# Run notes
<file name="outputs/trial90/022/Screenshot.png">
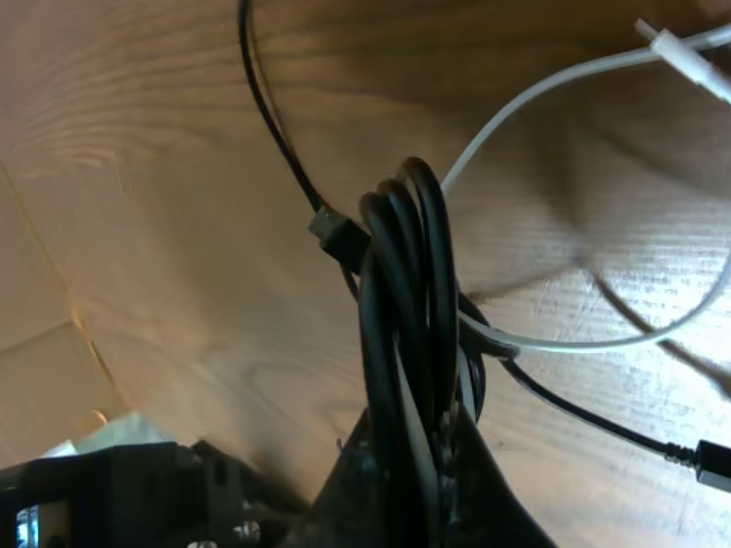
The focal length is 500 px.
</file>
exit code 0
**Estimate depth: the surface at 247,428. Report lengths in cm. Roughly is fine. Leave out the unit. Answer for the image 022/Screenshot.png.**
55

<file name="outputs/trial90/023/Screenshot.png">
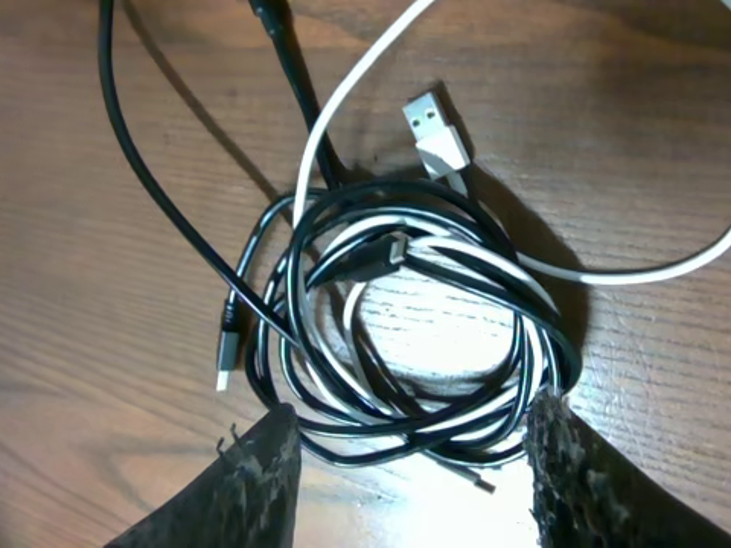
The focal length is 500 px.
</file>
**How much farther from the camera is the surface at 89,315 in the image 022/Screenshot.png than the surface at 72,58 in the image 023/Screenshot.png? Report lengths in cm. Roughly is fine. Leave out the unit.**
65

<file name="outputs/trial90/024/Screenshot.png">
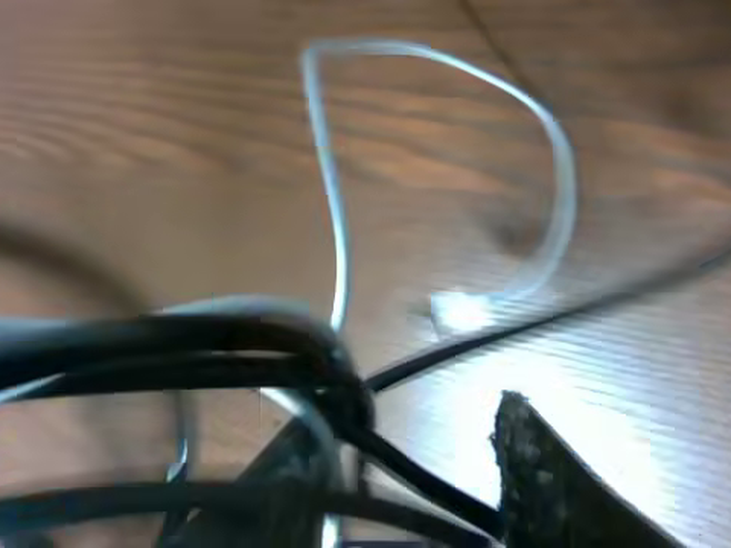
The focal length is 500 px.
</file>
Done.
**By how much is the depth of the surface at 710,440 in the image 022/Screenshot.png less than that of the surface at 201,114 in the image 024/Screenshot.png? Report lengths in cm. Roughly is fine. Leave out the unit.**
14

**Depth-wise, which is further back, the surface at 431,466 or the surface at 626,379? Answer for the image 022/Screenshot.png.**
surface at 626,379

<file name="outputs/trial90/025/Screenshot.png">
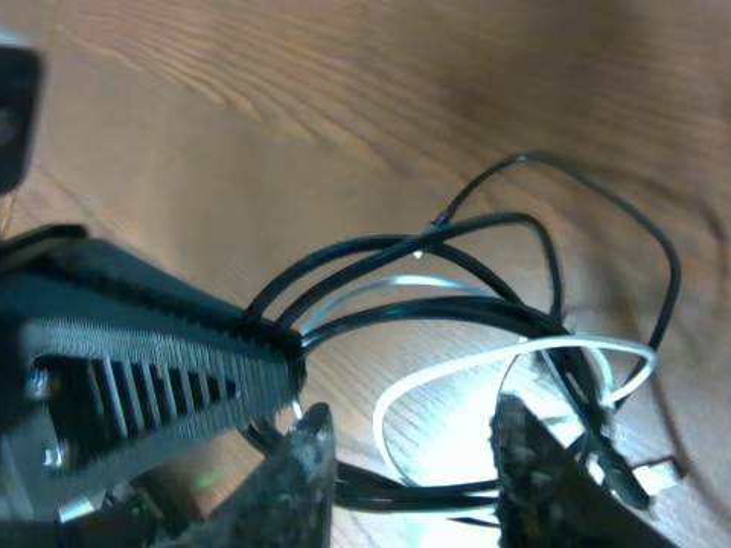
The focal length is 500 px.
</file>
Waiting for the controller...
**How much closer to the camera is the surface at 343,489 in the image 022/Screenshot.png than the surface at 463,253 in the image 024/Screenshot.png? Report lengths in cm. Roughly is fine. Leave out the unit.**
16

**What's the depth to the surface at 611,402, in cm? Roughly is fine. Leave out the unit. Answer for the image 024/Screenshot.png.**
21

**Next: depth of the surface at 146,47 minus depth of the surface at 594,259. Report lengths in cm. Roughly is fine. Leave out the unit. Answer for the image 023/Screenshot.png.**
5

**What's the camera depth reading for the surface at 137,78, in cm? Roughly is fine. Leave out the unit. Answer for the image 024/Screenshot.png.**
34

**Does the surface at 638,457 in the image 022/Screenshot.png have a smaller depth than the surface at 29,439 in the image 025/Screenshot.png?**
no

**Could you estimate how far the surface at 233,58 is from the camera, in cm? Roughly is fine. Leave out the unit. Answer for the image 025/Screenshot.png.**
48

